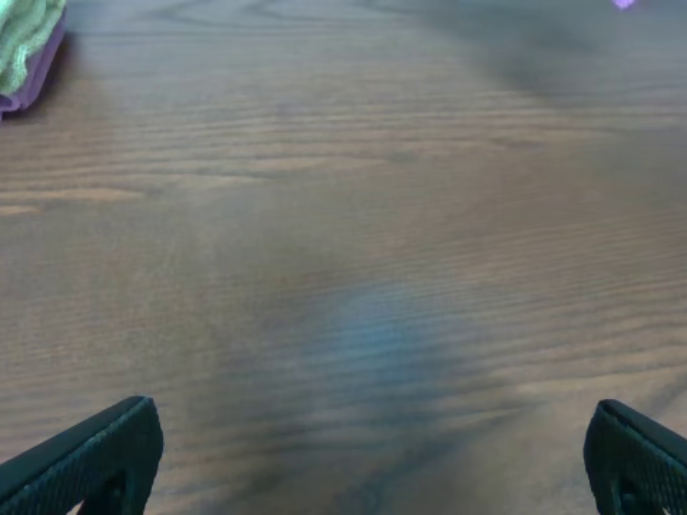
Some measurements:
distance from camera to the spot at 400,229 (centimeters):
28
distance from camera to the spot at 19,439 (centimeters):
21
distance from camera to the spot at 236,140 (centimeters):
33
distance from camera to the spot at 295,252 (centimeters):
27
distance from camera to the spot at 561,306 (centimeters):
25
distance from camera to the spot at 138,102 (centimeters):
36
